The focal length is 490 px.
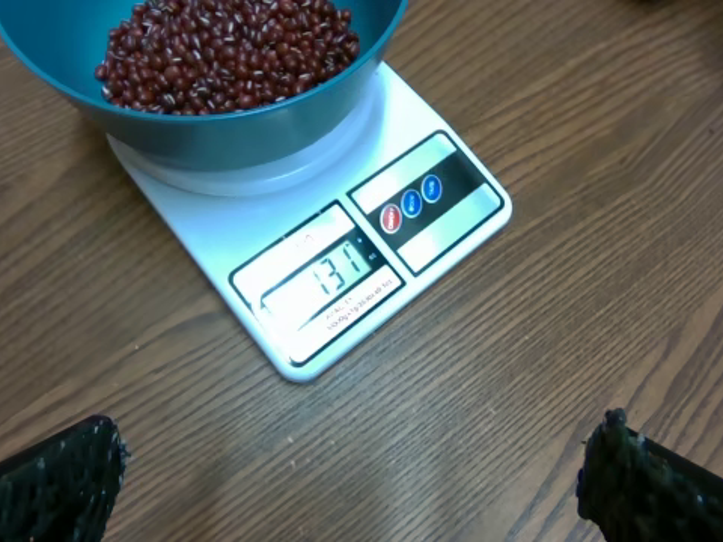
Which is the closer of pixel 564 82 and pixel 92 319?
pixel 92 319

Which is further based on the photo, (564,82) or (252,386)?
(564,82)

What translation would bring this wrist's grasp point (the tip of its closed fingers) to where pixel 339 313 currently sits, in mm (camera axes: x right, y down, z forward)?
(-10, -14, 137)

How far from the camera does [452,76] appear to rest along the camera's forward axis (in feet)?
1.018

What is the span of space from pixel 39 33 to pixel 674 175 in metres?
0.337

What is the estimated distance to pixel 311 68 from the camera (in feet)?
0.783

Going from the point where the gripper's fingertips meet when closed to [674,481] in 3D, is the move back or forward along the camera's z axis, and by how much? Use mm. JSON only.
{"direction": "back", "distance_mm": 24}

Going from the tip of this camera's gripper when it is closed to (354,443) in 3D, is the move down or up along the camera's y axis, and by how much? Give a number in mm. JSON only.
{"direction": "down", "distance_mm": 46}

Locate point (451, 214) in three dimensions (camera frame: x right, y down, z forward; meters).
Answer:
(0.047, -0.029, 0.256)

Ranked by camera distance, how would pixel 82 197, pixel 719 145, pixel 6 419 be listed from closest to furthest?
pixel 6 419
pixel 82 197
pixel 719 145

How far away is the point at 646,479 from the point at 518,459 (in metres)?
0.166

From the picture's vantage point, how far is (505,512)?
0.725 ft

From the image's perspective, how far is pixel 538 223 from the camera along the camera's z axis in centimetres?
27.6

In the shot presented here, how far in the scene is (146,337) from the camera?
238mm

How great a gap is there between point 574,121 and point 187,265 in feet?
0.807

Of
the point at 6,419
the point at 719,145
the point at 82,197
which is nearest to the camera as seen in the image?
the point at 6,419

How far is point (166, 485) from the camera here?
0.216m

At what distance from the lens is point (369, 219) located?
0.814 feet

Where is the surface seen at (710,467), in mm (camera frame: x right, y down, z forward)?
(170, 96, 234)

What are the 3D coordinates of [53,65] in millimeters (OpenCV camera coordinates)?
(-127, -84, 200)

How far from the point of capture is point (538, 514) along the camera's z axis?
0.222m

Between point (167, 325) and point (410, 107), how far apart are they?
0.566 feet

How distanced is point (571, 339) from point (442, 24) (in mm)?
220

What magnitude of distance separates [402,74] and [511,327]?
0.170m

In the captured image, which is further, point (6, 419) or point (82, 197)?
point (82, 197)

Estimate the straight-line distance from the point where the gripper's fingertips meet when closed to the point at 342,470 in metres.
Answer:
0.140

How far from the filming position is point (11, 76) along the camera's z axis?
289mm
